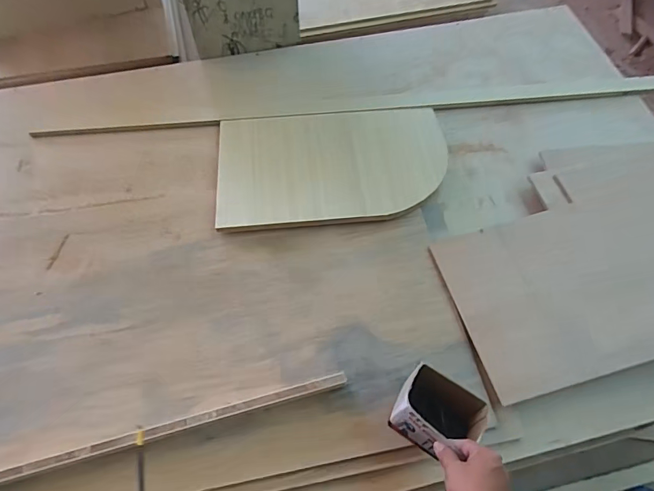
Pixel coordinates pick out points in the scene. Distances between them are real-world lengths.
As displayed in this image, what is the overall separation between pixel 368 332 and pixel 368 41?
897 millimetres

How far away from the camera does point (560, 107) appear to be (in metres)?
1.16

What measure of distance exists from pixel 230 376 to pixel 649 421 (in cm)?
79.9

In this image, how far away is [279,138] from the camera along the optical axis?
3.586ft

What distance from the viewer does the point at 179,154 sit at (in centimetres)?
109.4

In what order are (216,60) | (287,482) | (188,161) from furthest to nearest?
(216,60) → (188,161) → (287,482)

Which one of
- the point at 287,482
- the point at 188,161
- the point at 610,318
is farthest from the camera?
the point at 188,161

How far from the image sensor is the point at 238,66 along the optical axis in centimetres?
127.6

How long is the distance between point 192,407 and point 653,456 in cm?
129.0

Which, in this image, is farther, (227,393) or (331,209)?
(331,209)

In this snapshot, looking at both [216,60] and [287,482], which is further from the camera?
[216,60]

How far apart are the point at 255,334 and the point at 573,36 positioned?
1.18 metres

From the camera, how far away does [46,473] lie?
28.53 inches

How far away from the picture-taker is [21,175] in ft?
3.61

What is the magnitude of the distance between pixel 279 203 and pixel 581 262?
682 millimetres

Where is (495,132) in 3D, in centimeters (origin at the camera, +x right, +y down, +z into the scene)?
(45.2, -30.3, 115.5)

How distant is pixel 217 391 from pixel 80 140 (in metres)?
0.80

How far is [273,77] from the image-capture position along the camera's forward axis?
1.30 metres

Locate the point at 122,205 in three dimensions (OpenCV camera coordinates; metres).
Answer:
(-0.491, -0.096, 1.032)

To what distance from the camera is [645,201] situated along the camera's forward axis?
2.978 feet

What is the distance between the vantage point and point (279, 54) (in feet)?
4.26

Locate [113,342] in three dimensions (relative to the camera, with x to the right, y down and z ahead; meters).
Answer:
(-0.430, 0.196, 0.864)
